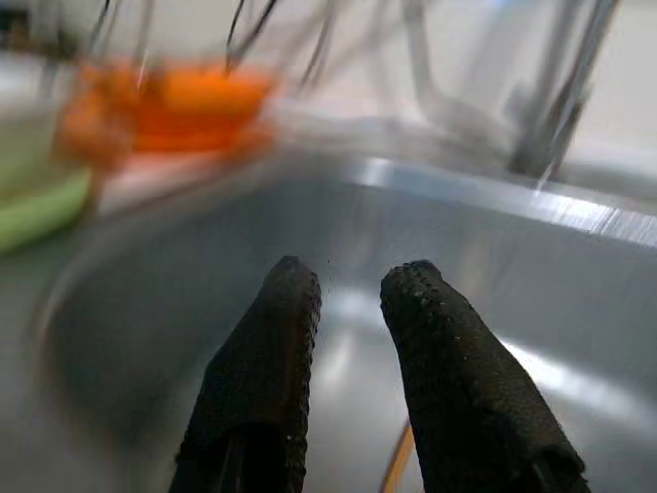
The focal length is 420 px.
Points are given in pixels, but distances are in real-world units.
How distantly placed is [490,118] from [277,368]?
1.508ft

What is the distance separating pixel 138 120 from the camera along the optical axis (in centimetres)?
32.6

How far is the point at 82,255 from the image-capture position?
0.709ft

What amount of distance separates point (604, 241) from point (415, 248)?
162 mm

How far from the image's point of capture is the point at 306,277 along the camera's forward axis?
9.1 centimetres

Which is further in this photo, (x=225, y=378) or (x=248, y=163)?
(x=248, y=163)

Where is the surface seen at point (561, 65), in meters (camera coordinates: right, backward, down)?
(0.235, -0.405, -0.175)

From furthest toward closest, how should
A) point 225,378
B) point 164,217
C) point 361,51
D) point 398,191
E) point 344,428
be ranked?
point 361,51 → point 398,191 → point 344,428 → point 164,217 → point 225,378

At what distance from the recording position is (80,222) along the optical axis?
0.239 m

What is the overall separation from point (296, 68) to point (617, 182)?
1.261ft

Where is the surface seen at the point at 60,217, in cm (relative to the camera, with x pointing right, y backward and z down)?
(-14.4, -22.0, -1.2)

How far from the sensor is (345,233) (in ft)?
1.374

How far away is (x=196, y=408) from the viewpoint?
0.063m

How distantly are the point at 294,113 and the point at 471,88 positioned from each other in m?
0.218

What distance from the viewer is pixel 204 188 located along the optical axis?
1.036ft

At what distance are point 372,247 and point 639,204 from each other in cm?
25.3

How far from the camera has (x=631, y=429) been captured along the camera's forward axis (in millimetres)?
353

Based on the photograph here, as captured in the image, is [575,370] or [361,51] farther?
[361,51]

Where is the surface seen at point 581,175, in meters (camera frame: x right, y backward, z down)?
(0.264, -0.419, -0.067)

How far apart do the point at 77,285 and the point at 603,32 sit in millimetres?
419

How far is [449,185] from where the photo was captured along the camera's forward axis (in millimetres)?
388

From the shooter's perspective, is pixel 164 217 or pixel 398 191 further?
pixel 398 191

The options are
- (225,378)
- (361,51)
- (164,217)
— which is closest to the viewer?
(225,378)
